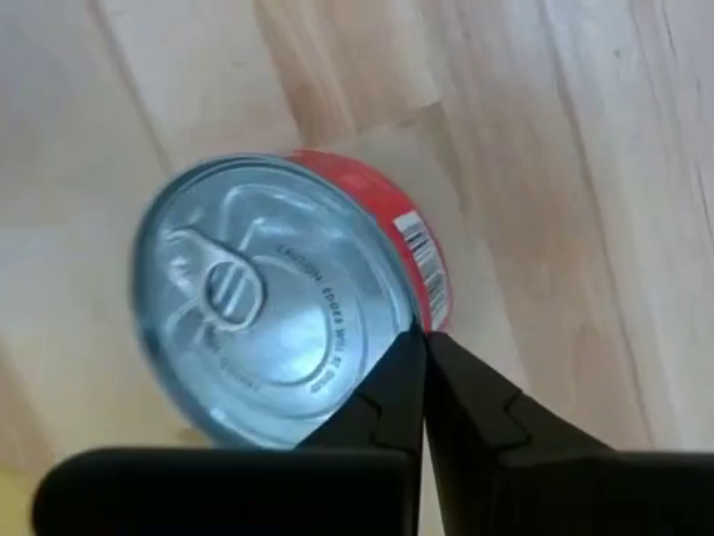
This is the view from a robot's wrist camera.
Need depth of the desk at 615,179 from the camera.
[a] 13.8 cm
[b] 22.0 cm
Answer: a
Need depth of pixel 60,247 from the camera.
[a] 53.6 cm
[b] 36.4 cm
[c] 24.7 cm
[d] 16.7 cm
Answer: d
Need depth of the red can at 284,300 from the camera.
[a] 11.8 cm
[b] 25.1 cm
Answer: a
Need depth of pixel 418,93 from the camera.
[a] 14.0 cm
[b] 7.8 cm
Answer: a
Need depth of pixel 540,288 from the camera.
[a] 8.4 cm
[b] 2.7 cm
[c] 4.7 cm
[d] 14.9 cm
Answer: d
